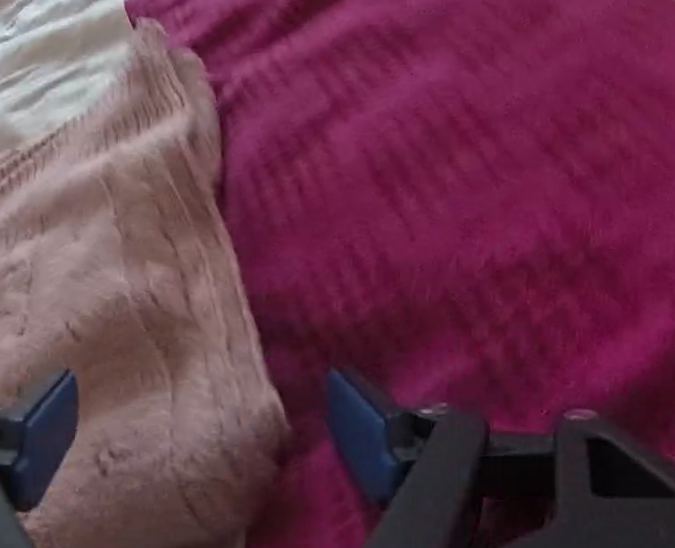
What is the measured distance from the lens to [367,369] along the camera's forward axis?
0.516ft

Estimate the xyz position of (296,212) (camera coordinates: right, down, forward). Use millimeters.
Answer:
(-12, -18, 198)

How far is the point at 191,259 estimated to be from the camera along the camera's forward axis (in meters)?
0.20

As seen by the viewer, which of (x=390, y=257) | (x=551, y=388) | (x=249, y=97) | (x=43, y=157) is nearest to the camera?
(x=551, y=388)

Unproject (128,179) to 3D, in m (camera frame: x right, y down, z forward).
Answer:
(-0.075, -0.034, 0.229)

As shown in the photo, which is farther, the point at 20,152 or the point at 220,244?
the point at 20,152

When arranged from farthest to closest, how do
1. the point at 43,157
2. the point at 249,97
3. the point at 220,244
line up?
the point at 43,157 > the point at 249,97 > the point at 220,244

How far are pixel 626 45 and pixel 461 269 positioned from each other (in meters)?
0.08

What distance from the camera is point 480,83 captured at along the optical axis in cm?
18.5

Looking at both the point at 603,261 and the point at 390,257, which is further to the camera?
the point at 390,257

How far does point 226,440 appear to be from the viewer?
0.15m

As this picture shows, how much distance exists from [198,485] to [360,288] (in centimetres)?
6.3

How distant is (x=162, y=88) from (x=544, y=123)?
153mm

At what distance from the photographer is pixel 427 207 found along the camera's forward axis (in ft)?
0.56

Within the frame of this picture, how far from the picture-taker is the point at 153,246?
20.2cm

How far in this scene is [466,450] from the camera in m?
0.09

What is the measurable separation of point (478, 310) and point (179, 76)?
16.5cm

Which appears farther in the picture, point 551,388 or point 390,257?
point 390,257

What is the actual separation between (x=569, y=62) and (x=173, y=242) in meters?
0.13

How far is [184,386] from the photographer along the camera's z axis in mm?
168

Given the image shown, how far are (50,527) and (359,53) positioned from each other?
0.591ft

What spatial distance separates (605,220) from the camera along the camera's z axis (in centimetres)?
14.1

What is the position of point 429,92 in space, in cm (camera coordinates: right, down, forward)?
(2.9, -5.4, 19.6)
